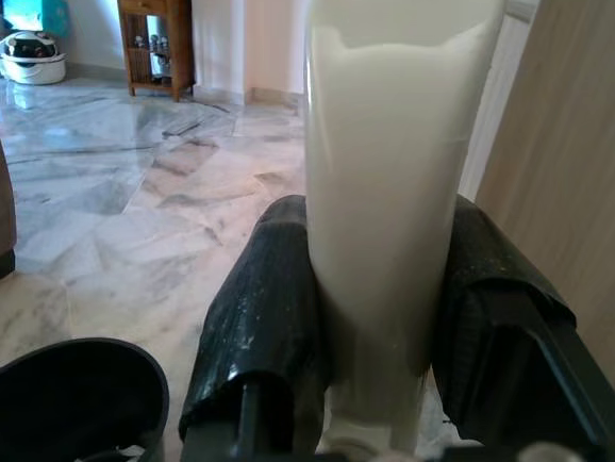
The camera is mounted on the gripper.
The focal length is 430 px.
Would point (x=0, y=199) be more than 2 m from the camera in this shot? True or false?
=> false
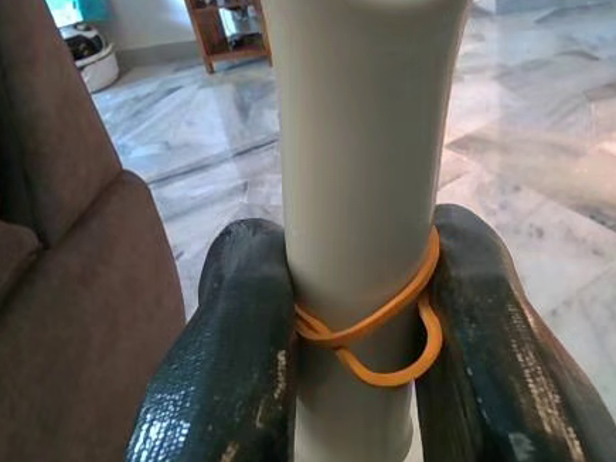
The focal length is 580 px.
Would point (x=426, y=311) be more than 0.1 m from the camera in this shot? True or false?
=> false
